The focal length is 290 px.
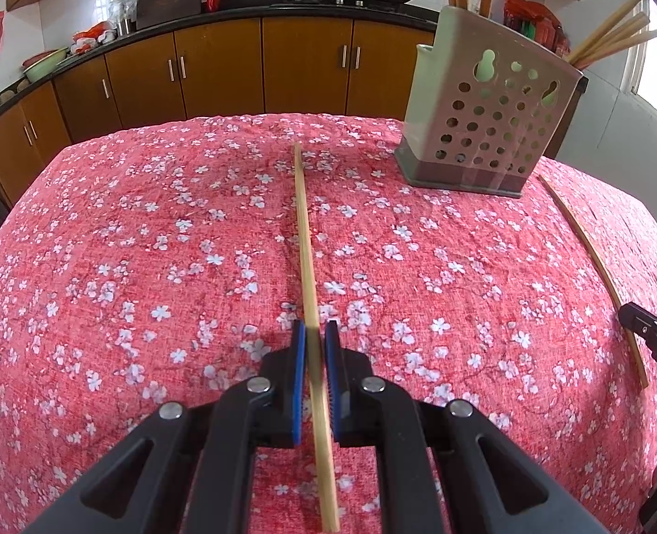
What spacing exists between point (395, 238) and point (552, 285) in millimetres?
128

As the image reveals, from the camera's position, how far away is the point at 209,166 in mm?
207

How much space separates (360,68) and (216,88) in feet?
2.097

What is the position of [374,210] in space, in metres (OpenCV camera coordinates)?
(0.031, -0.038, 0.189)

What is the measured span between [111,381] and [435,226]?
215mm

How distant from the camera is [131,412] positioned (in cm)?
9.3

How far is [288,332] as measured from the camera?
5.10 inches

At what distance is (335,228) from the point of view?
0.174 metres

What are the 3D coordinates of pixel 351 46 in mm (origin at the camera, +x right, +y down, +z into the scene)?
(108, -916, 926)

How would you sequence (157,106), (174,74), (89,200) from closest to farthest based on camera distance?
(89,200)
(174,74)
(157,106)

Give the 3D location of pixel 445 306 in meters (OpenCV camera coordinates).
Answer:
(0.064, 0.021, 0.145)

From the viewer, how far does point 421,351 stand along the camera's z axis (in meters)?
0.128

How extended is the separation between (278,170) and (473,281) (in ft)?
0.530

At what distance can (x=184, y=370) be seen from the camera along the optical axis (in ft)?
0.365

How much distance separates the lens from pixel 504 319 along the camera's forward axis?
0.466 feet

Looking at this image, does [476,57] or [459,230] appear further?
[459,230]

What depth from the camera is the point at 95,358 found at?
10.4 cm

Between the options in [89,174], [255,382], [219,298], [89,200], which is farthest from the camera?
[89,174]

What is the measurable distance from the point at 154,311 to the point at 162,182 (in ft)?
0.392

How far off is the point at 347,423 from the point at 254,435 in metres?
0.025

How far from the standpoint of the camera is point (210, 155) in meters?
0.219

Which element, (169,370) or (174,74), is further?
(174,74)
